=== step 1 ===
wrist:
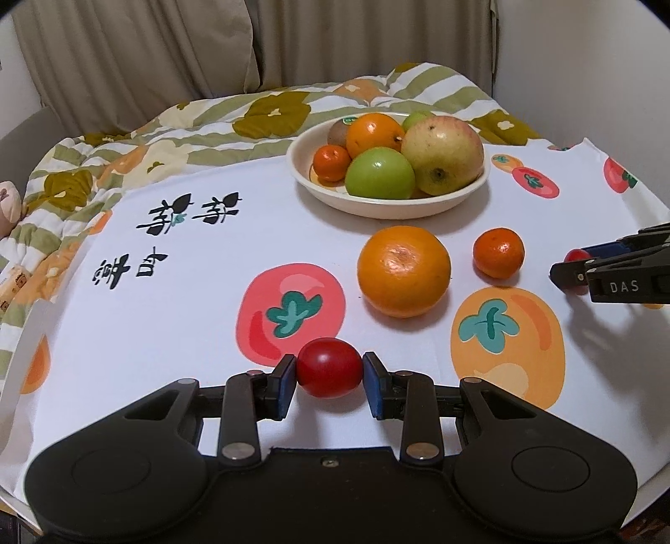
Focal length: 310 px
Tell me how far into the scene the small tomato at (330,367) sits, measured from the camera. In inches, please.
5.4 in.
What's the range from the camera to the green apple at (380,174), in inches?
8.8 in.
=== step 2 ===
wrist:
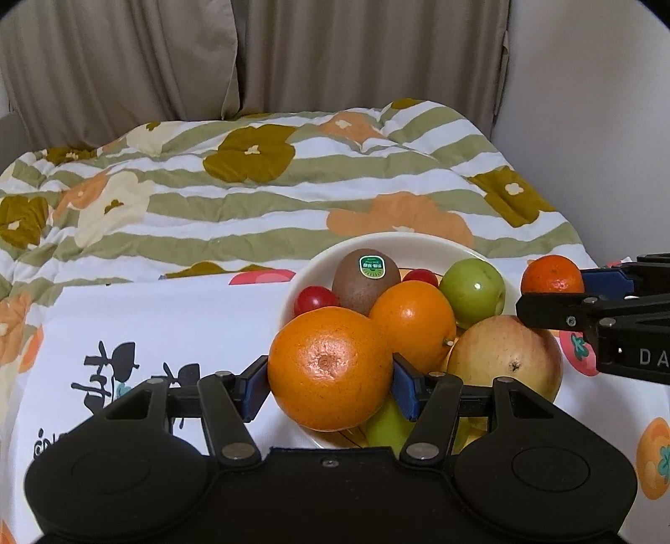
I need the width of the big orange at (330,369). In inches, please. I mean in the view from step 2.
2.1 in.
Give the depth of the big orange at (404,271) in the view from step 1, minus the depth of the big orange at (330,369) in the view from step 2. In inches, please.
2.1 in.
